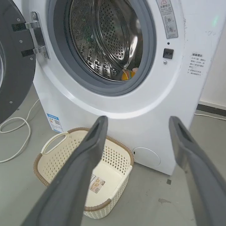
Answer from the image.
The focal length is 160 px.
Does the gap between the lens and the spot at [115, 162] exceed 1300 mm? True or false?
False.
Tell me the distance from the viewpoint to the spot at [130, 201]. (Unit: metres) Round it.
0.55 m.
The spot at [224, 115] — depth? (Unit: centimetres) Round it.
85 cm.
